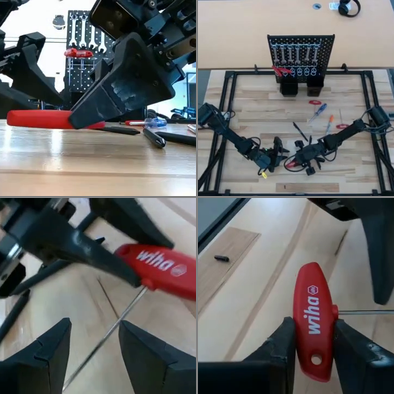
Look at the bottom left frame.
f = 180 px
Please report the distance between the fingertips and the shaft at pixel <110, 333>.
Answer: about 1.4 inches
